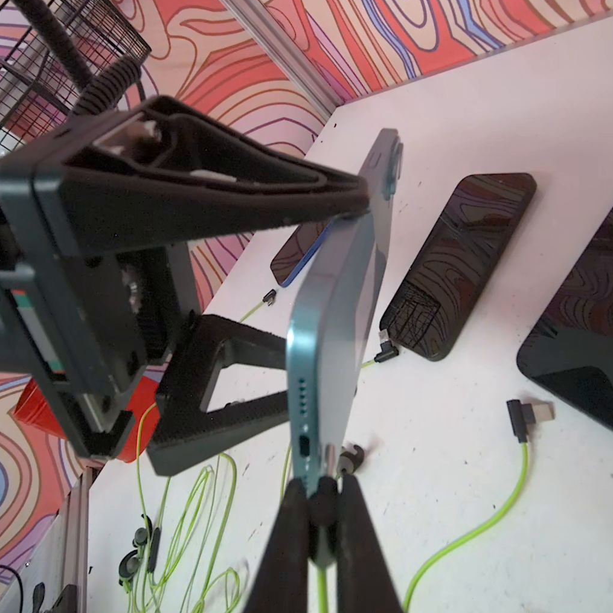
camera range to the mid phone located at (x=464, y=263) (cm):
30.5
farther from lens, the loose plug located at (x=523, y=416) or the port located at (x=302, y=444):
loose plug
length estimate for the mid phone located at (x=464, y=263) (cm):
15.1
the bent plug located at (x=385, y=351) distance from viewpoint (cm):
31.5
